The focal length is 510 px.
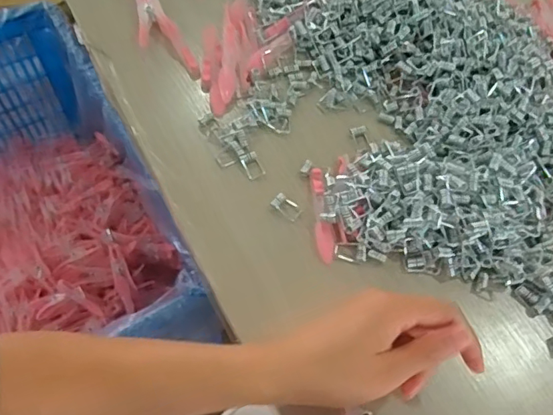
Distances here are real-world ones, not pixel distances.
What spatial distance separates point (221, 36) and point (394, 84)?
16.4 centimetres

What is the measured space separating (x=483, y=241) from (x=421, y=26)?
0.207 meters

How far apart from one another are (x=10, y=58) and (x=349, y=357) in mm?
1017

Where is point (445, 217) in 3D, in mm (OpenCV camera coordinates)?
(123, 7, 369)

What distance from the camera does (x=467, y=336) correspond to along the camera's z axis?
0.949 ft

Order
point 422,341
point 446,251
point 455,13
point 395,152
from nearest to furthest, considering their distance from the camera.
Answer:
1. point 422,341
2. point 446,251
3. point 395,152
4. point 455,13

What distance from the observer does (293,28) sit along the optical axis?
47.4 cm

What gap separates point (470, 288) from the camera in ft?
1.232

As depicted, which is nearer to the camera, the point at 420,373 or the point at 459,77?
the point at 420,373

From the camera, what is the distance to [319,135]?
1.442ft

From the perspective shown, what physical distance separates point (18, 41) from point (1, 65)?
0.228 ft

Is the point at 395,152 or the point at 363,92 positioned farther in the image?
the point at 363,92

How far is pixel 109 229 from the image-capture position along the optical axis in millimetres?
881

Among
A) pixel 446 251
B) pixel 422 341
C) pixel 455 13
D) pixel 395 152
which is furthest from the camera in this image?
pixel 455 13

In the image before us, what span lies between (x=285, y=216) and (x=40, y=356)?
19.1 centimetres

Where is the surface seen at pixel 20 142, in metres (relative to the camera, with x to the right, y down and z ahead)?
(-0.600, -0.153, 1.212)

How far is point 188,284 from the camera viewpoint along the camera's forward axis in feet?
2.431

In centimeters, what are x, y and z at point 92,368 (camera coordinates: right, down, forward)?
(-11.2, 9.8, 31.4)

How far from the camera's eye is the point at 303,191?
0.410 meters

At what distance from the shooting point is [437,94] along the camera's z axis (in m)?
0.435

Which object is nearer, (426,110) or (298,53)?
(426,110)

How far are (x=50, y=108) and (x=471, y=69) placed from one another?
1.011 m

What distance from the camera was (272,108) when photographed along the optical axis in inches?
17.51
